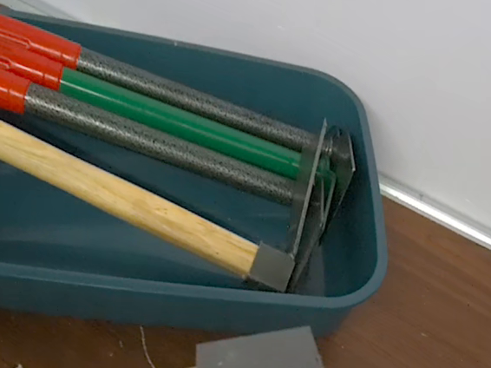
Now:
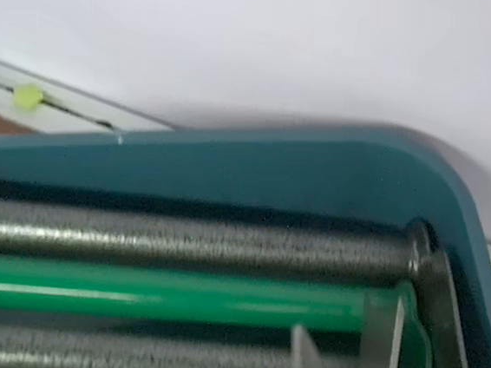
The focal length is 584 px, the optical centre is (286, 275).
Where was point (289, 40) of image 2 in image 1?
[277, 12]
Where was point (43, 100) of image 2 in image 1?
hidden
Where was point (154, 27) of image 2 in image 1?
out of view
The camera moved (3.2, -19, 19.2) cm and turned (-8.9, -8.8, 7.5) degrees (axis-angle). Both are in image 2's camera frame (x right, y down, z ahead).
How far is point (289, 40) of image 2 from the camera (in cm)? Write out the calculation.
In image 1: (277, 12)
Lens distortion: small, but non-square pixels can throw off triangulation
Depth by eye ≈ 27.8 cm
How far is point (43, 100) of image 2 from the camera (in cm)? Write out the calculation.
In image 1: hidden, so can't triangulate
Depth by eye ≈ 40.0 cm
